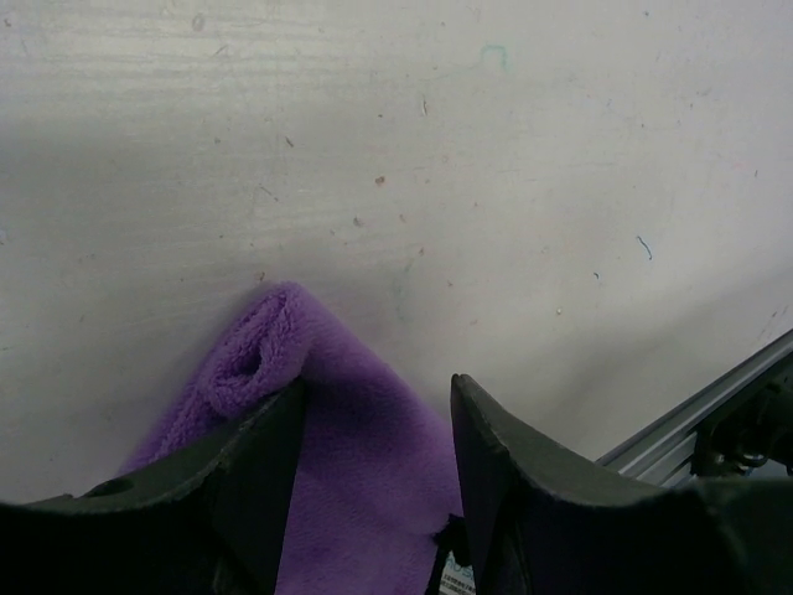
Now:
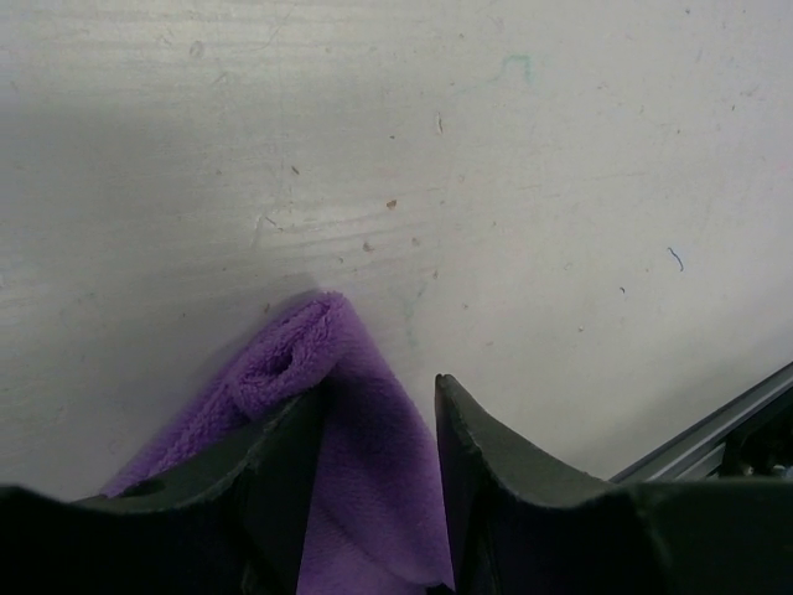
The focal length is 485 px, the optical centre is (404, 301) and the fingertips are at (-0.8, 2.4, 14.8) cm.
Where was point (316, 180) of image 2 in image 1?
[309, 153]
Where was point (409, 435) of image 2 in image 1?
[403, 411]
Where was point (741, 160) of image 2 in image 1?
[700, 156]
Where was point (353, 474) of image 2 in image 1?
[348, 454]
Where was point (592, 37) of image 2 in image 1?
[562, 32]
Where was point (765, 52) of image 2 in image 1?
[717, 55]
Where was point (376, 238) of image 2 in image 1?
[365, 213]
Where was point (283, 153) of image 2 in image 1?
[278, 125]
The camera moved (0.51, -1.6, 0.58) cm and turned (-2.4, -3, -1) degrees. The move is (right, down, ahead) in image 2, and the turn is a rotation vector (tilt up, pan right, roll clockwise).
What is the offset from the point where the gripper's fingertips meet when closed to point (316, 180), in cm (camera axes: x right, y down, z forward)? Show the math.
In image 1: (309, 153)
Lens distortion: small
With the camera's turn undone = (309, 153) rotated by (2.4, 3, 1) degrees = (337, 130)
Disparity in y = 130 - 180 = -50 px
Pixels from centre = 130 - 301 = -171 px
Depth = (focal length × move down - pixels from centre × move ahead) / disparity = (485 × (-1.6) - (-171) × 0.58) / (-50) = (-776 - (-99.18)) / (-50) = -676.82 / (-50) = 13.5 cm
Right of the camera = (x - centre x) × depth / focal length = (316 - 404) × 13.5 / 485 = -2.4 cm
Down from the camera = (y - centre y) × depth / focal length = (180 - 301) × 13.5 / 485 = -3.4 cm
From the fingertips = (right, down, depth) - fingertips = (-2.4, -3.4, 13.5) - (-0.8, 2.4, 14.8) = (-1.6, -5.8, -1.3) cm
Would closing now pinch that exact spot? no
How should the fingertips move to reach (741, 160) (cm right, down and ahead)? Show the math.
In image 1: (700, 156)
Lens distortion: small
With the camera's turn undone = (700, 156) rotated by (2.4, 3, 1) degrees = (743, 134)
Disparity in y = 134 - 160 = -26 px
Pixels from centre = 134 - 301 = -167 px
Depth = (focal length × move down - pixels from centre × move ahead) / disparity = (485 × (-1.6) - (-167) × 0.58) / (-26) = (-776 - (-96.86)) / (-26) = -679.14 / (-26) = 26.1 cm
Right of the camera ≈ 18.4 cm
Down from the camera ≈ -7.7 cm
From the fingertips = (right, down, depth) - fingertips = (18.4, -7.7, 26.1) - (-0.8, 2.4, 14.8) = (19.2, -10.1, 11.3) cm
Would closing now pinch that exact spot? no
